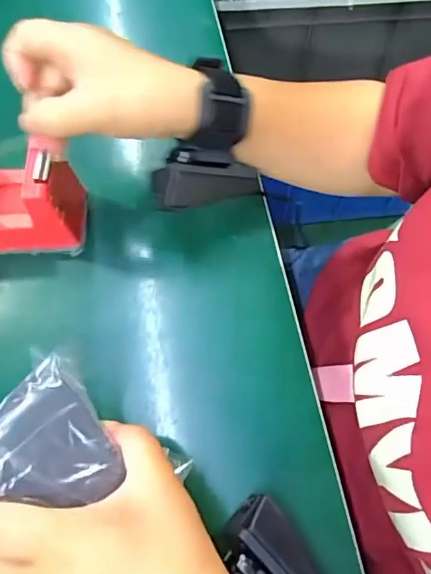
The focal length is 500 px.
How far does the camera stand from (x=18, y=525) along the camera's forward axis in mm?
240

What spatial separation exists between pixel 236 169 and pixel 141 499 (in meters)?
0.195

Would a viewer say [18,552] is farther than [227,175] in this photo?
No

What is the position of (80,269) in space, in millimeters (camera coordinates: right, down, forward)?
(-98, -17, 382)

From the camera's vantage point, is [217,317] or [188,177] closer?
[188,177]

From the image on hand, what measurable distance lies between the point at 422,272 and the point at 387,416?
0.085 m

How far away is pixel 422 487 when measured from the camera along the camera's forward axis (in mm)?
244

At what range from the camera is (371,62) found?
70.8 centimetres

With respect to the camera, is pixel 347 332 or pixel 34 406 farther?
pixel 347 332

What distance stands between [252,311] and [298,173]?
0.362 feet

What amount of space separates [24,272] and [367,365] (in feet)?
0.827

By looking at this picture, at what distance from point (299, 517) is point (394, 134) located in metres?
0.256

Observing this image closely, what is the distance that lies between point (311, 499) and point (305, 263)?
259 mm

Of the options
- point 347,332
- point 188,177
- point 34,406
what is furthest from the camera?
point 347,332

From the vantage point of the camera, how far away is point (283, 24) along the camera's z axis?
2.032 feet

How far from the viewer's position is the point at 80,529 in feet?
0.785

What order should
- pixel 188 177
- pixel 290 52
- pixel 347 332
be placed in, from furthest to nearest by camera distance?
pixel 290 52, pixel 347 332, pixel 188 177

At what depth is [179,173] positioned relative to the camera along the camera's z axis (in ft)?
0.989

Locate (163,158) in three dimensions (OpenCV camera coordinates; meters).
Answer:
(-0.031, -0.083, 0.310)

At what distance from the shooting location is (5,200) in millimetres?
369

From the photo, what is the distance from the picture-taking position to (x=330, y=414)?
1.345 ft

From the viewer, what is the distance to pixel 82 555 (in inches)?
9.20

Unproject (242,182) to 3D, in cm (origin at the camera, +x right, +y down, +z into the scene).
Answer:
(1.9, -7.2, 32.9)
